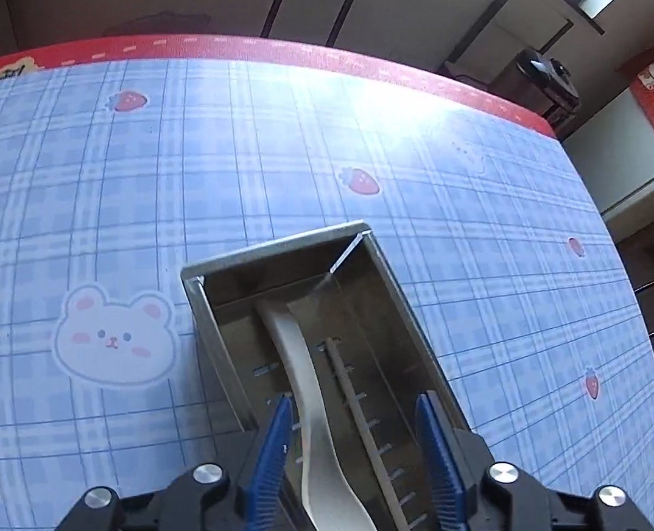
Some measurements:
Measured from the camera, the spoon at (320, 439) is 16 cm away.
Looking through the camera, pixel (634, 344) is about 33 cm away.
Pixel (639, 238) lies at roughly 158 cm from the camera.
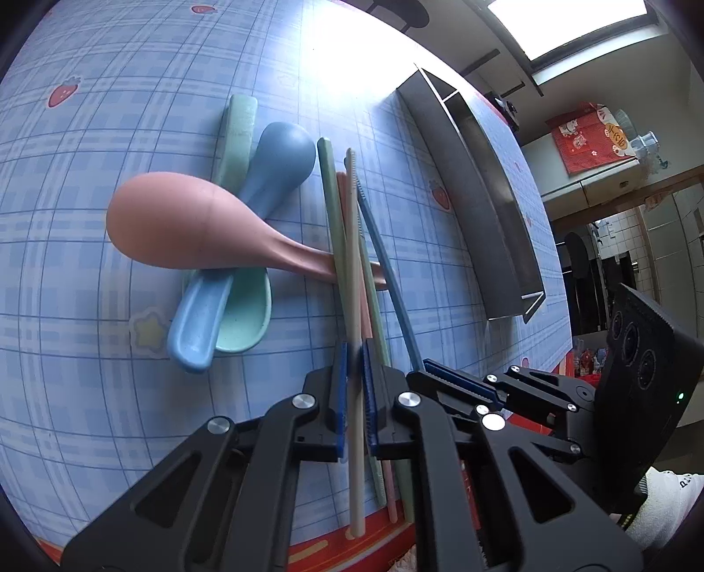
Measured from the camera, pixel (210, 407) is 10 cm away.
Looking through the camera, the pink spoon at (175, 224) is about 7 cm away.
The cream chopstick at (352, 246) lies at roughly 13 cm from the camera.
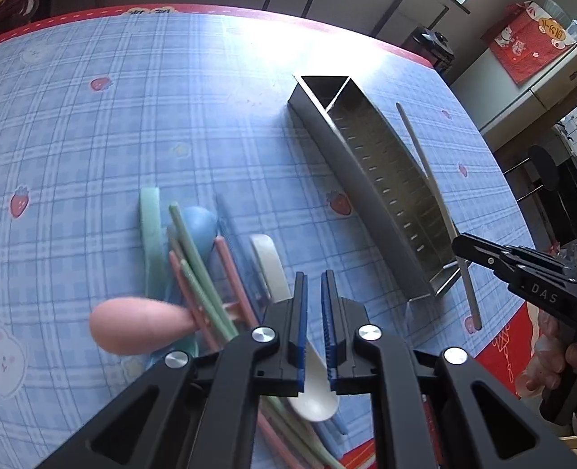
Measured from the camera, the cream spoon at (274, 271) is 19 cm away.
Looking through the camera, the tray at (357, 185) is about 27 cm away.
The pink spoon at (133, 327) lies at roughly 14 cm from the camera.
